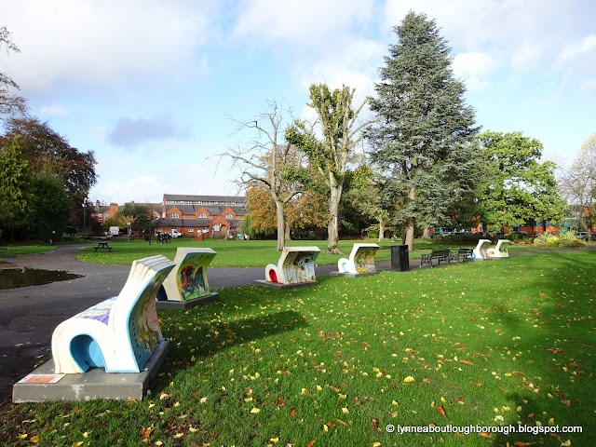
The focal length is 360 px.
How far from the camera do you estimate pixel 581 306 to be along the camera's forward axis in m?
7.77

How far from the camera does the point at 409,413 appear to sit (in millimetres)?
3342

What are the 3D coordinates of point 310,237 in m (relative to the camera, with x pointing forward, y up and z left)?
(62.03, -2.49, -2.17)

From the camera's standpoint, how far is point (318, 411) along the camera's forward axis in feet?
10.9

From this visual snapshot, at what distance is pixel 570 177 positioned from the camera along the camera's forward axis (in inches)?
1572

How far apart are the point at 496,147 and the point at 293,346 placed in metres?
40.6

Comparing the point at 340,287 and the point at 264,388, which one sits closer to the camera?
the point at 264,388

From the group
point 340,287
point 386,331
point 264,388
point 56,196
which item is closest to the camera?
point 264,388

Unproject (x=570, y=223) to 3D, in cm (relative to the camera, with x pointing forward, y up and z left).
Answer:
(4794, -6, -3635)

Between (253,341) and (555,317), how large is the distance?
590 centimetres

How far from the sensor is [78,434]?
111 inches

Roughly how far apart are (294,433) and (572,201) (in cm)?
4900

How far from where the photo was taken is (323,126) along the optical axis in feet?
79.2

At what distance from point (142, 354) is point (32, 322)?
3.98 metres

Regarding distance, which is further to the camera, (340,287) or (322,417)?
(340,287)

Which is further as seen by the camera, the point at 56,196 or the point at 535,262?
the point at 56,196

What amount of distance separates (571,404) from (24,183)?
4466 centimetres

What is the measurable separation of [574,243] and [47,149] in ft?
210

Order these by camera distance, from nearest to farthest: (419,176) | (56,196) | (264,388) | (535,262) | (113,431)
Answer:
(113,431) < (264,388) < (535,262) < (419,176) < (56,196)

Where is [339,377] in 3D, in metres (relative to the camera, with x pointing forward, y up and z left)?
(4.06, -1.74, -0.47)

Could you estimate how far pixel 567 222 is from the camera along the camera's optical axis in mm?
51250

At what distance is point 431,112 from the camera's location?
26656 millimetres

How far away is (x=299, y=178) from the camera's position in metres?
24.3
